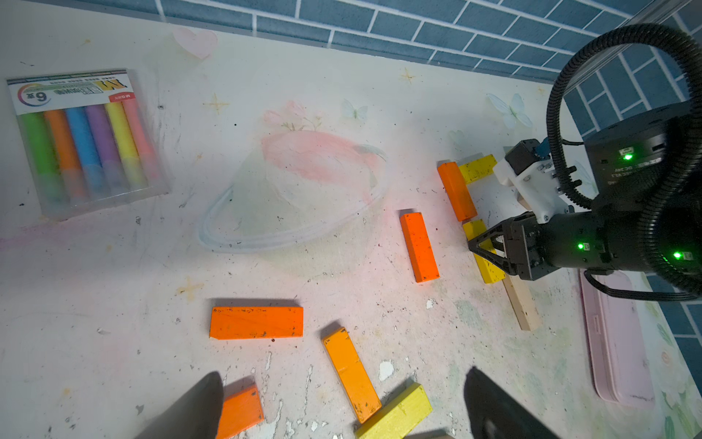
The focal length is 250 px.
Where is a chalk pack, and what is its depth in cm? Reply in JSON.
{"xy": [93, 159], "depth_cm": 24.5}
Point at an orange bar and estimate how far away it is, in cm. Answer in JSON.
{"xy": [354, 378], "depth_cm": 26.2}
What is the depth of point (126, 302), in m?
0.231
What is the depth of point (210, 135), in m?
0.298
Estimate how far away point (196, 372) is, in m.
0.233
